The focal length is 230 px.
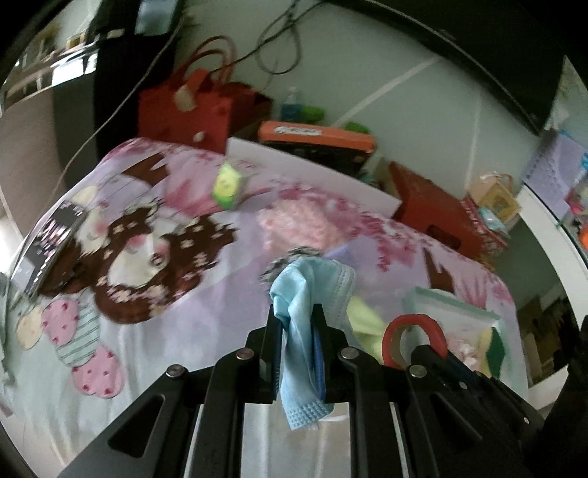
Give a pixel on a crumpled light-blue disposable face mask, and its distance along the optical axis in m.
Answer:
[307, 294], 0.107 m

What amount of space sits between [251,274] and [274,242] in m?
0.06

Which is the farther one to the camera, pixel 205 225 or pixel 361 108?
pixel 361 108

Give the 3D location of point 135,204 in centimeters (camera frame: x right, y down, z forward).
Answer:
(-23.5, -7.2, 27.1)

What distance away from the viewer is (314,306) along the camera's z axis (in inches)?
4.54

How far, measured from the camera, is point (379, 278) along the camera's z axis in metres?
0.33

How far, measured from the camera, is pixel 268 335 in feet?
0.30

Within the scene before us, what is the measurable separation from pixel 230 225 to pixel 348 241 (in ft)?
0.62

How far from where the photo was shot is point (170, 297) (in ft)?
0.71

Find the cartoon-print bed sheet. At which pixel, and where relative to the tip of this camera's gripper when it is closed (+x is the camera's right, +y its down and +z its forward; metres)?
(165, 294), offset (-0.138, 0.011, 0.086)

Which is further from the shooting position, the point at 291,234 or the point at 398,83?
the point at 398,83

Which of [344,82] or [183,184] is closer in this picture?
[183,184]

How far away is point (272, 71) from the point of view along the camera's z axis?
54.1 cm

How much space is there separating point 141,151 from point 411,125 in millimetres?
765

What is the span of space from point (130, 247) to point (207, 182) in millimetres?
183

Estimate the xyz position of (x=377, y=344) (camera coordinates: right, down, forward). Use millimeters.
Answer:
(95, 102, 225)

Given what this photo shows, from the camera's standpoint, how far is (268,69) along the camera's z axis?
53.7 cm

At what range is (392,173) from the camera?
642 mm

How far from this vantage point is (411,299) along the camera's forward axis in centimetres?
29.1
